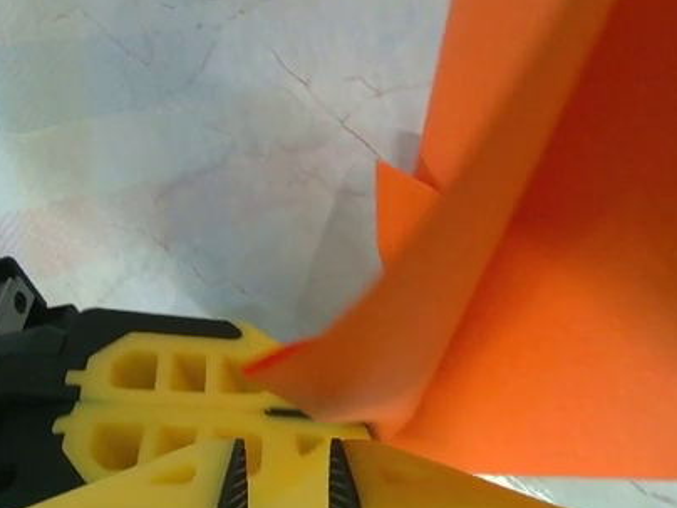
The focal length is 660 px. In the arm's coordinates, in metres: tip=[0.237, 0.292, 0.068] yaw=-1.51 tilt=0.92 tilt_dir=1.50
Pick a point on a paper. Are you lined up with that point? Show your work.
Paper: pixel (637, 255)
Where the gripper would land if lowered vertically: (514, 348)
Offset right in the image ≈ 0.018 m
Offset up in the image ≈ 0.025 m
Image right, in the arm's axes = (cos(yaw), sin(yaw)) = (cos(-1.51), sin(-1.51)) = (0.061, -0.998)
Image up, in the arm's axes = (-sin(yaw), cos(yaw)) = (0.998, 0.061)
Move = offset right · image right + offset up · image up = 0.018 · (0.061, -0.998) + 0.025 · (0.998, 0.061) = (0.026, -0.016) m
Target = tip + move = (0.237, 0.292) + (0.026, -0.016) = (0.263, 0.276) m
Distance to move = √(0.026² + (-0.016)²) = 0.031 m
Lined up (within 0.02 m)? 0.031 ≥ 0.02, so no
